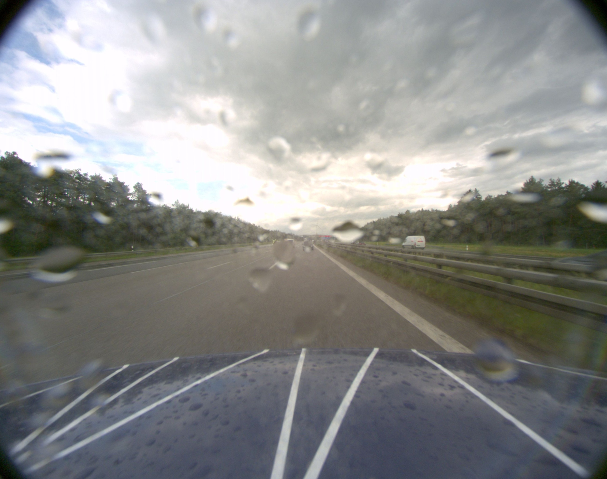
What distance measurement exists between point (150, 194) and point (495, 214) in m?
83.1

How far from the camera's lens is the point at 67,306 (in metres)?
6.02

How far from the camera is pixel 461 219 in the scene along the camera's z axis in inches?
2401

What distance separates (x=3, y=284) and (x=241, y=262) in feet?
37.2

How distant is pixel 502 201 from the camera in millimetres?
53926

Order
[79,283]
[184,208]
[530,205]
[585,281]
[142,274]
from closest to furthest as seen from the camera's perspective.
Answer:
[585,281] < [79,283] < [142,274] < [530,205] < [184,208]

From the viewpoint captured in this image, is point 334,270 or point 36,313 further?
point 334,270

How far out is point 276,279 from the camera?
29.8ft

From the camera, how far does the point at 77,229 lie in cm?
3654

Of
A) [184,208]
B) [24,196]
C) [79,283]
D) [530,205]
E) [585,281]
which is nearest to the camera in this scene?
[585,281]

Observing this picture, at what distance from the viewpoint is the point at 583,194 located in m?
42.8

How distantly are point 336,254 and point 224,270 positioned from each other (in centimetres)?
1153

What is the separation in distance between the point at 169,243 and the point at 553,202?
8338cm

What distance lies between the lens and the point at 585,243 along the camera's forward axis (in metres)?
37.8

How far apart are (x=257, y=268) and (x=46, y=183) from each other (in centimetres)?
3297

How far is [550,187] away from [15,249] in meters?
86.1

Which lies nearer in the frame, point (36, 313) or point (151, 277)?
point (36, 313)

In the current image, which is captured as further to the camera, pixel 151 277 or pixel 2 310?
pixel 151 277

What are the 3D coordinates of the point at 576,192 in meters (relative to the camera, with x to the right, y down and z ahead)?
(53.34, -9.67, 41.83)

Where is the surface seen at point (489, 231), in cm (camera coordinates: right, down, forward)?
(4979, -281, 5756)

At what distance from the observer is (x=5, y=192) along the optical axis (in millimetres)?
22023

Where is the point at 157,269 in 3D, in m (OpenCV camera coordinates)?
(-9.62, 1.78, 13.97)

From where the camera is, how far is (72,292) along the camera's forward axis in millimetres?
7623
